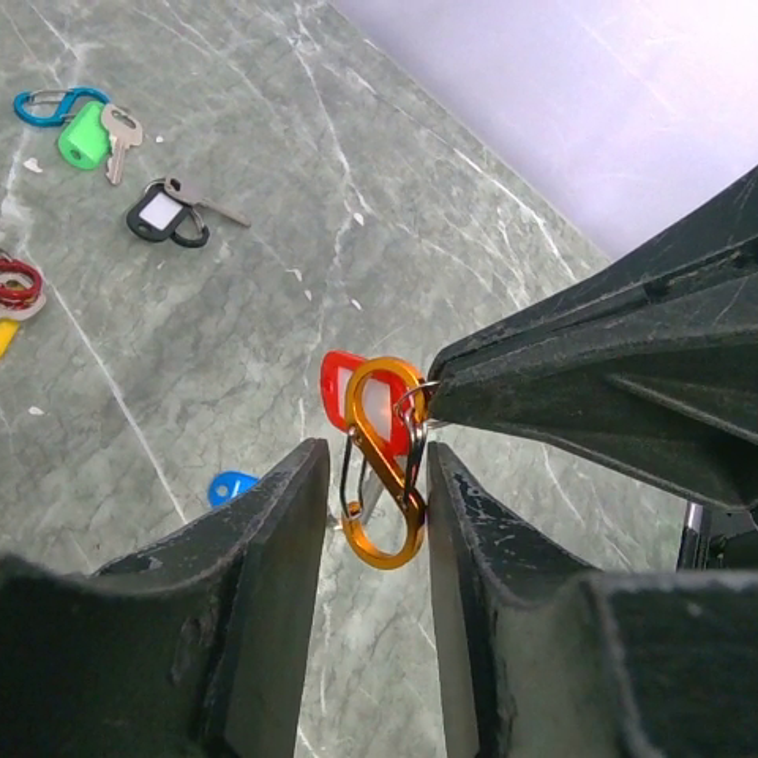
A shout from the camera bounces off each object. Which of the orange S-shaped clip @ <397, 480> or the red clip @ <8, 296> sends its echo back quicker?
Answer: the orange S-shaped clip
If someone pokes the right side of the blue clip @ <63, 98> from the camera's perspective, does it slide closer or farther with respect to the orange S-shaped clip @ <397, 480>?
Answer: farther
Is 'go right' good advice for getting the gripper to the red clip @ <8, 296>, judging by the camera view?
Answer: no
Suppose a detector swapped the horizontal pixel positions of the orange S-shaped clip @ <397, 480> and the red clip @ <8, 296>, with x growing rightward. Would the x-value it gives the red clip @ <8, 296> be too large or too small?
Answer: too large
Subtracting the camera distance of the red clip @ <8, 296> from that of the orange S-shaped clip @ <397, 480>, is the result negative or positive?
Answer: negative
